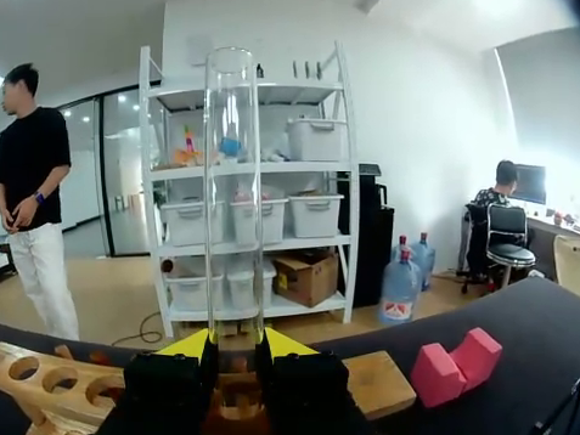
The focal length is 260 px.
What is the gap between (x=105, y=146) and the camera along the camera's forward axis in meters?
2.70

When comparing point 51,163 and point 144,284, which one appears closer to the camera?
point 51,163

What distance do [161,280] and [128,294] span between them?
0.99 metres

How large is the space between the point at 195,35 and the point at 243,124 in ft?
6.88

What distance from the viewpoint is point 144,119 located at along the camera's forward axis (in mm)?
1116

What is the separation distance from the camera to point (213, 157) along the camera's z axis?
0.301 feet

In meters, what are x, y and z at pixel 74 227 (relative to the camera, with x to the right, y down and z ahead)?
(-3.182, 0.090, 2.855)

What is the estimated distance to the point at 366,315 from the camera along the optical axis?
1.65 metres

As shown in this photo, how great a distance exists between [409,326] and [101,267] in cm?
329.9

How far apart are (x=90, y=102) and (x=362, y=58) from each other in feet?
11.48

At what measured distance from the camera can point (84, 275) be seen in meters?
2.20

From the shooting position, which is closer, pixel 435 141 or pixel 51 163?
pixel 51 163

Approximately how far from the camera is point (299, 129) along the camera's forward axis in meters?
1.35

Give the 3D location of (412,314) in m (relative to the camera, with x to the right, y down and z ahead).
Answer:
(0.842, 0.610, 1.486)

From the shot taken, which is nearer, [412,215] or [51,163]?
[51,163]

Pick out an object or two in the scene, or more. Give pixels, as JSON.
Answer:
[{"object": "wooden rack", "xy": [54, 390]}]

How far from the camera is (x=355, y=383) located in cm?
9.4

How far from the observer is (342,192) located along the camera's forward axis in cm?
183.2
